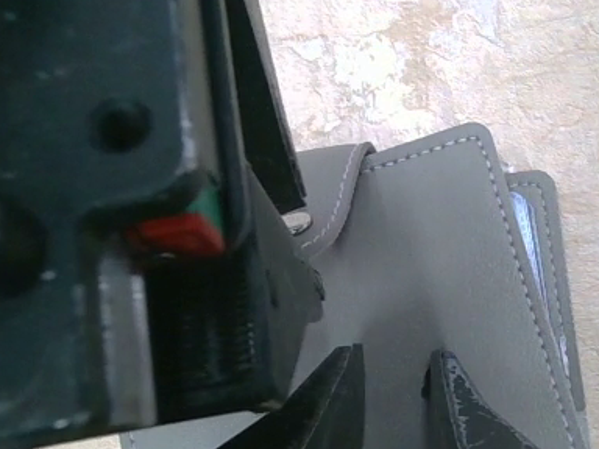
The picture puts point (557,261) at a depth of 6 inches.
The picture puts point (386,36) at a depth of 7 inches.
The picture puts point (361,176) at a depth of 6 inches.
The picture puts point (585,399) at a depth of 6 inches.
